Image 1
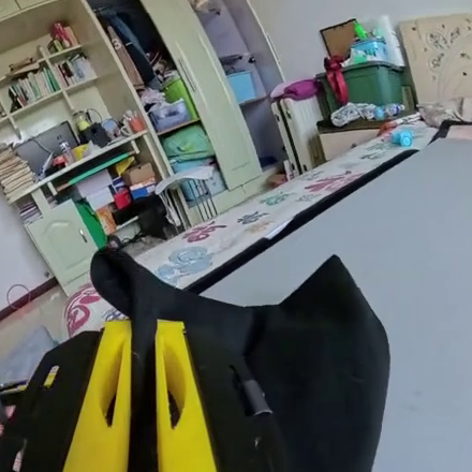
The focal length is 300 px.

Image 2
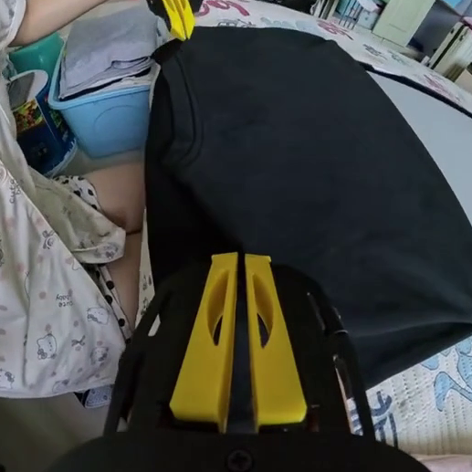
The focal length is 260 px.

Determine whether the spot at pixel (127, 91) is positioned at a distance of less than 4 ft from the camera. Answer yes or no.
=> Yes
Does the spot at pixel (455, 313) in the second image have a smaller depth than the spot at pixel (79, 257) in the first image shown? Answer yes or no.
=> Yes
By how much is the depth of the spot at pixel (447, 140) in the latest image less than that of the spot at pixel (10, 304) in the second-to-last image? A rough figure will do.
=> 8 ft
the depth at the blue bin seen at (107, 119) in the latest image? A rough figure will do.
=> Around 3 ft
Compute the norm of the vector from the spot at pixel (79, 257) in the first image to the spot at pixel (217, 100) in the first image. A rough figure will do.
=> Around 8 ft
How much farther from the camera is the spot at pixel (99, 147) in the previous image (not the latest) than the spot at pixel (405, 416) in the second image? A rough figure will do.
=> 10 ft
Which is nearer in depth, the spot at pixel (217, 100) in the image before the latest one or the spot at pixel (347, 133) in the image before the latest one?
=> The spot at pixel (347, 133) in the image before the latest one
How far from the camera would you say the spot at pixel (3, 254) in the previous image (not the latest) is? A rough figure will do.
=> Around 10 ft
